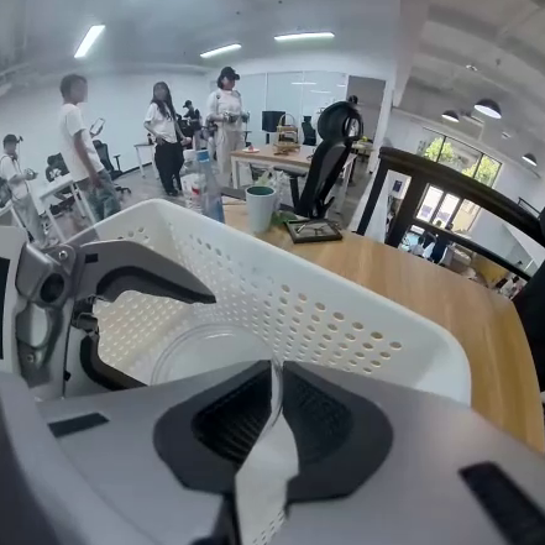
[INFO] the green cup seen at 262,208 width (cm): 8.3
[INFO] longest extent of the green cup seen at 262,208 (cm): 14.0
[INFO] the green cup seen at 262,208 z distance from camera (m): 0.495
